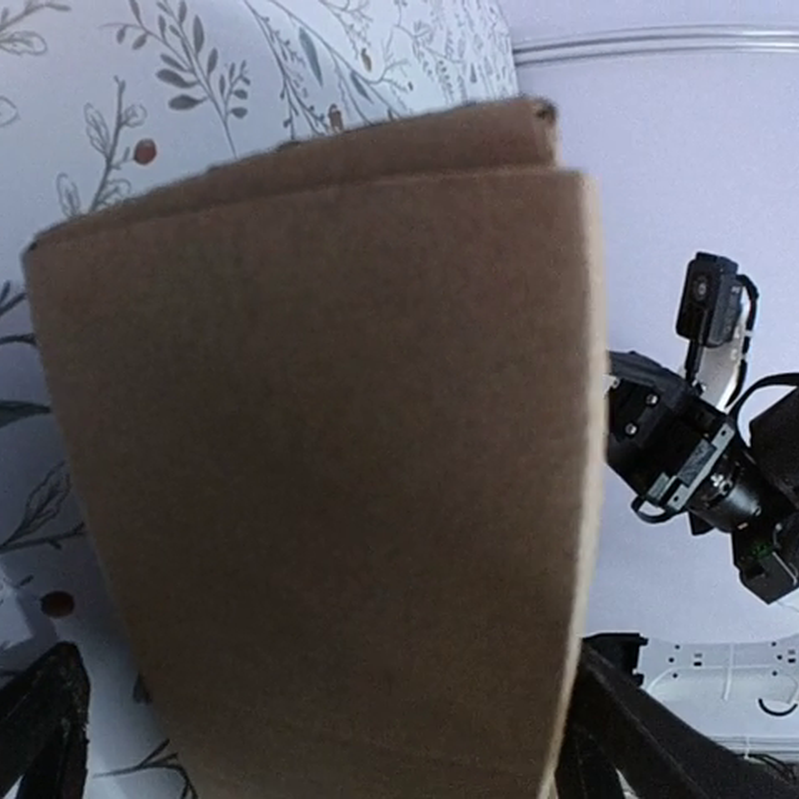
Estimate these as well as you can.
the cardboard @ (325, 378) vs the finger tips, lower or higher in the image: higher
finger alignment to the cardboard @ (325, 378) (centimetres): right: 0.1; up: 6.4
